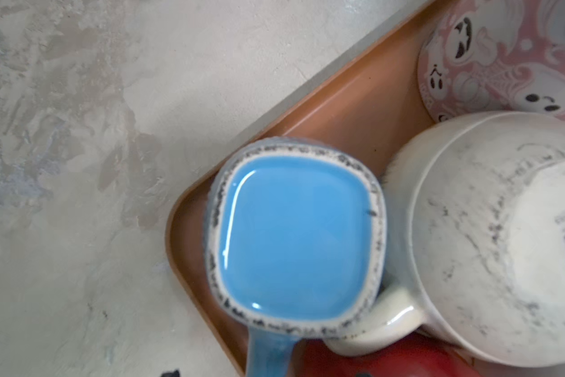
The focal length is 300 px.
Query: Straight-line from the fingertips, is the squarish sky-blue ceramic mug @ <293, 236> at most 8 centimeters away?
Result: yes
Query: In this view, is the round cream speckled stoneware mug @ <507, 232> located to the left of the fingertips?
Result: no
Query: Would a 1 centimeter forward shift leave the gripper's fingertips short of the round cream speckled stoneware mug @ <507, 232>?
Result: yes
